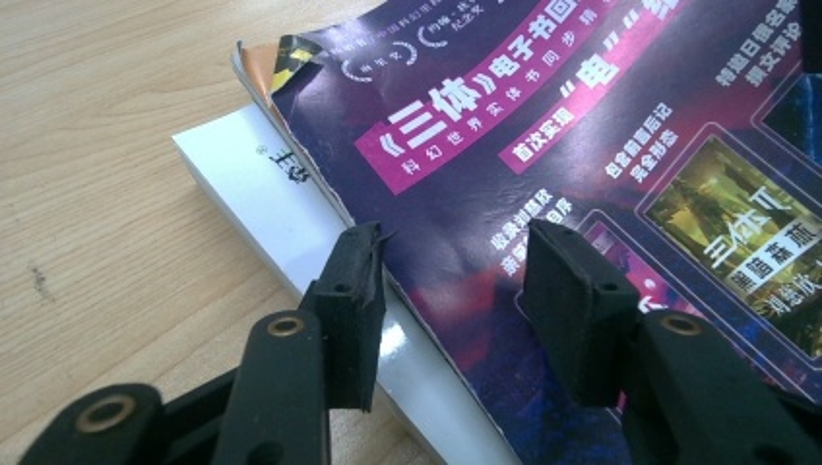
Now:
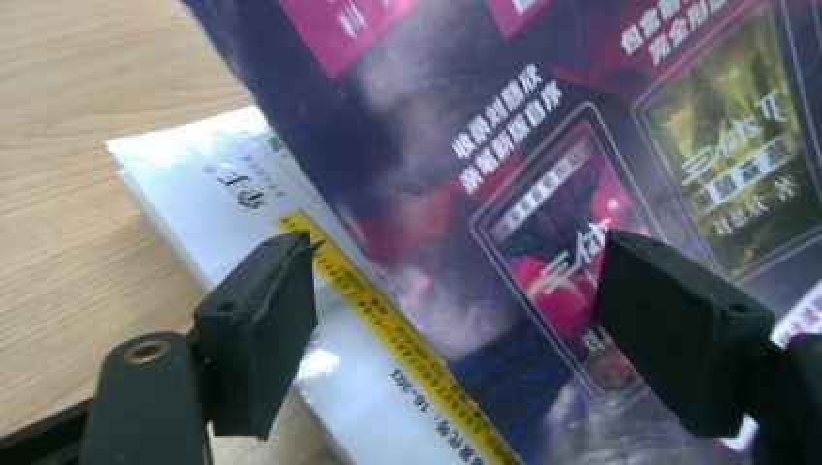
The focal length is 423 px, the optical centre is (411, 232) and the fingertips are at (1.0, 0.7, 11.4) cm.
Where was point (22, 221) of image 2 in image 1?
[95, 195]
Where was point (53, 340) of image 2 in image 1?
[129, 299]
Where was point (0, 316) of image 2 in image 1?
[85, 279]
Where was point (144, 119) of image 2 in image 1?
[194, 95]
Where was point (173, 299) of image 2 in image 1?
[230, 262]
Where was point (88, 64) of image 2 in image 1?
[142, 47]
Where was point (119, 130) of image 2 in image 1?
[173, 107]
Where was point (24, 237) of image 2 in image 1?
[97, 208]
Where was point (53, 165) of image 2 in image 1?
[118, 142]
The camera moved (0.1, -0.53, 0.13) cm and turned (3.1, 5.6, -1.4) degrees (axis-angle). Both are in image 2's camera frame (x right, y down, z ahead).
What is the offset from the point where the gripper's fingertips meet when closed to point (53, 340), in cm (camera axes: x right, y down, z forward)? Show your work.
Match in image 1: (129, 299)
Lens distortion: small
With the camera's turn undone = (129, 299) rotated by (-3.1, -5.6, 1.4) degrees = (59, 321)
Parallax in y = 321 − 340 = -19 px
Pixels from centre = 321 − 232 = 89 px
Depth = (focal length × move down − pixels from centre × move ahead) / parallax = (423 × (-0.53) − 89 × 0.13) / (-19) = (-224.19 − 11.57) / (-19) = -235.76 / (-19) = 12.4 cm
Right of the camera = (x − centre x) × depth / focal length = (53 − 411) × 12.4 / 423 = -10.5 cm
Down from the camera = (y − centre y) × depth / focal length = (340 − 232) × 12.4 / 423 = 3.2 cm
From the fingertips = (right, down, depth) − fingertips = (-10.5, 3.2, 12.4) − (1.0, 0.7, 11.4) = (-11.5, 2.5, 1.0) cm
Is that point where the fingertips would close? no
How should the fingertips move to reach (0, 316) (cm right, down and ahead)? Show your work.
Match in image 1: (85, 279)
Lens distortion: small
With the camera's turn undone = (85, 279) rotated by (-3.1, -5.6, 1.4) degrees = (9, 298)
Parallax in y = 298 − 316 = -18 px
Pixels from centre = 298 − 232 = 66 px
Depth = (focal length × move down − pixels from centre × move ahead) / parallax = (423 × (-0.53) − 66 × 0.13) / (-18) = (-224.19 − 8.58) / (-18) = -232.77 / (-18) = 12.9 cm
Right of the camera = (x − centre x) × depth / focal length = (0 − 411) × 12.9 / 423 = -12.5 cm
Down from the camera = (y − centre y) × depth / focal length = (316 − 232) × 12.9 / 423 = 2.6 cm
From the fingertips = (right, down, depth) − fingertips = (-12.5, 2.6, 12.9) − (1.0, 0.7, 11.4) = (-13.5, 1.9, 1.5) cm
Is that point where the fingertips would close? no
